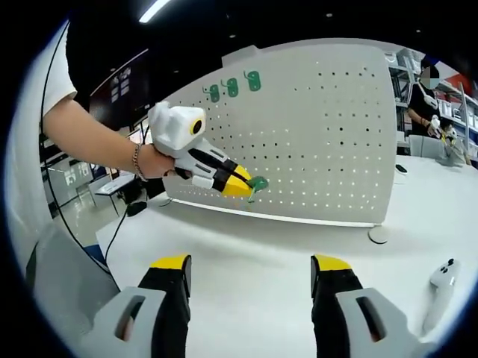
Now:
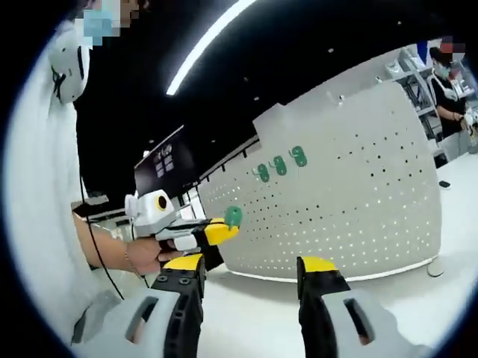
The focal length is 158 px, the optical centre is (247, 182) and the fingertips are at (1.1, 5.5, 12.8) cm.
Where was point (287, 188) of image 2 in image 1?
[235, 110]
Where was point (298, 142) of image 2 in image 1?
[257, 68]
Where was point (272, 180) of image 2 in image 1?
[222, 101]
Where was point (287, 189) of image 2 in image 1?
[235, 111]
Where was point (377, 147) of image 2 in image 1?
[341, 105]
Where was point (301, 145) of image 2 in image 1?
[259, 71]
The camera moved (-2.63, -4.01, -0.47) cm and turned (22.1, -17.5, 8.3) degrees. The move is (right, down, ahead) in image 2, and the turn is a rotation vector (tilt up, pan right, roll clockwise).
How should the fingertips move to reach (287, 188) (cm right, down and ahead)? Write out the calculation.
Match in image 1: (235, 110)
Lens distortion: too large to triangulate
Depth ≈ 35.0 cm
Right of the camera = (x - centre x) × depth / focal length = (287 - 247) × 35.0 / 158 = 8.9 cm
Down from the camera = (y - centre y) × depth / focal length = (188 - 182) × 35.0 / 158 = 1.3 cm
Offset = (right, down, depth) - fingertips = (8.9, 1.3, 35.0) - (1.1, 5.5, 12.8) = (7.8, -4.2, 22.2) cm
Between the fingers? no
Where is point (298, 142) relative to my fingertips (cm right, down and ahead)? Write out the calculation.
Match in image 1: (257, 68)
Lens distortion: too large to triangulate
Depth ≈ 31.3 cm
Right of the camera ≈ 10.6 cm
Down from the camera ≈ -8.4 cm
Offset = (right, down, depth) - fingertips = (10.6, -8.4, 31.3) - (1.1, 5.5, 12.8) = (9.5, -13.9, 18.5) cm
Between the fingers? no
